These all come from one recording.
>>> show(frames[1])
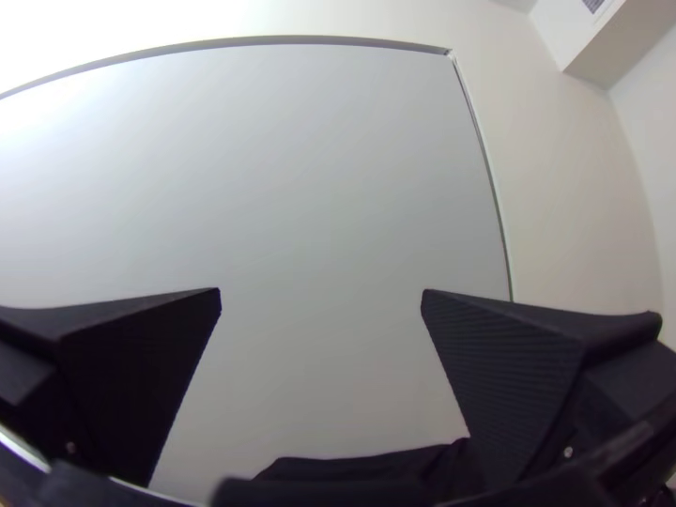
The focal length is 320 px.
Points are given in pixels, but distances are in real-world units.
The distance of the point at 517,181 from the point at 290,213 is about 0.633 meters.
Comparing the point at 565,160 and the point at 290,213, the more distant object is the point at 565,160.
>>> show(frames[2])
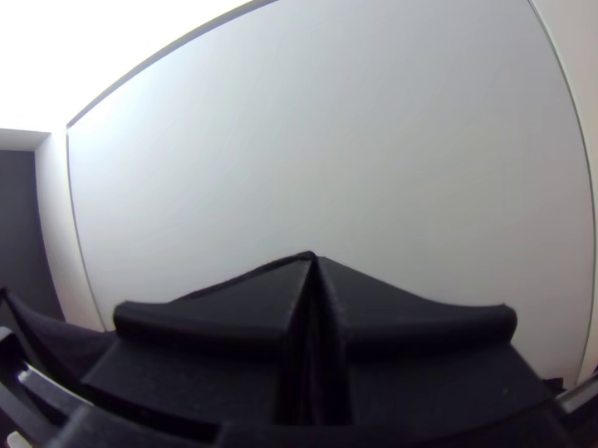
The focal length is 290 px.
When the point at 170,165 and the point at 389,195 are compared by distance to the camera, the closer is the point at 389,195.
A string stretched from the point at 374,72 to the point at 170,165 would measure 0.637 meters.
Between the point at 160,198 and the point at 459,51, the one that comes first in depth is the point at 459,51.
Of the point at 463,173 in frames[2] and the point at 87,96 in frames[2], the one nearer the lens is the point at 463,173 in frames[2].
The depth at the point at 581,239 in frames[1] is 0.803 meters.
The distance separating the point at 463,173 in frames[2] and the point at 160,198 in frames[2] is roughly 0.854 meters.
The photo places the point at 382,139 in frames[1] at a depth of 0.767 meters.
